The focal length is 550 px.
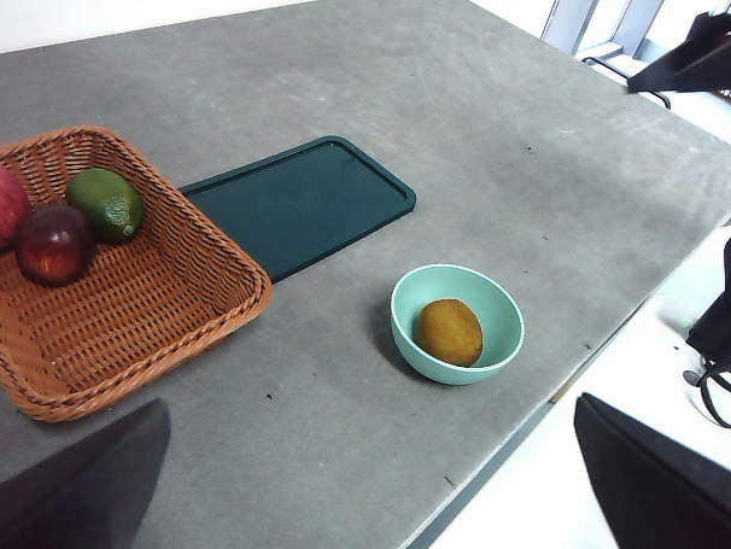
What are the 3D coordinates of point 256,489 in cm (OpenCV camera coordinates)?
(-7.9, 15.5, 39.7)

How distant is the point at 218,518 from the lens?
1.246 feet

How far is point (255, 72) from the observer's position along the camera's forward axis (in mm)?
808

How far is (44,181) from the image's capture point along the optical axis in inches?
21.15

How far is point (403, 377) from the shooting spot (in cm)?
48.8

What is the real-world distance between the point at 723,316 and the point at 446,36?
71.6 cm

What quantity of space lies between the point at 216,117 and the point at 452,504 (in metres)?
0.55

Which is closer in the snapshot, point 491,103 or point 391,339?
point 391,339

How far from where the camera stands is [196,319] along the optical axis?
18.87 inches

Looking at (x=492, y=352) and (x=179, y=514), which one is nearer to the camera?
(x=179, y=514)

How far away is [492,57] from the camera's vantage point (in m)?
0.99

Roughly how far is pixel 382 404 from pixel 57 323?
0.903 ft

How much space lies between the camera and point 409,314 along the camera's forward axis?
515mm

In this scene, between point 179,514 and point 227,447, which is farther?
point 227,447

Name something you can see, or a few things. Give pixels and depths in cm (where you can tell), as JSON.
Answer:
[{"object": "dark green plate", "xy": [296, 203], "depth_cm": 62.0}, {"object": "desk", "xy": [378, 389], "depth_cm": 47.4}, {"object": "wicker basket", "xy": [162, 339]}, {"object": "dark red fruit", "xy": [56, 243], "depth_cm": 44.7}, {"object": "green fruit", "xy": [106, 203], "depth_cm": 48.8}]

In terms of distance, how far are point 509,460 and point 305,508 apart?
0.17 m

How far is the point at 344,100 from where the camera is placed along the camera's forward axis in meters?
0.80

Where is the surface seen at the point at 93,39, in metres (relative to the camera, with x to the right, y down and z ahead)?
(-0.387, -0.335, 0.792)
